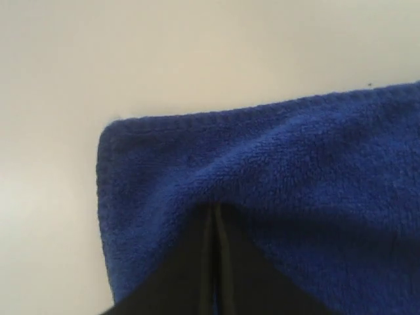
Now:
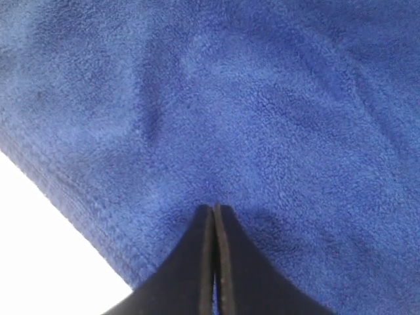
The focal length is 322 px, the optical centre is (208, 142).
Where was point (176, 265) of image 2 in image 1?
on the gripper
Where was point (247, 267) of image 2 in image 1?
on the gripper
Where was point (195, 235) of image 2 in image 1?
on the gripper
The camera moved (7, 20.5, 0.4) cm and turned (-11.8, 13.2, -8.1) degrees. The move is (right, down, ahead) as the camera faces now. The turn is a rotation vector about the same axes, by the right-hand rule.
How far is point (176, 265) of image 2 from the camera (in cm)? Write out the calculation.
Same point in image 1: it moves with the camera, so can't triangulate
Depth ≈ 7.8 cm
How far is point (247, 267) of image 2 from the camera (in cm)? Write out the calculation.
Same point in image 1: it moves with the camera, so can't triangulate
Depth ≈ 7.7 cm
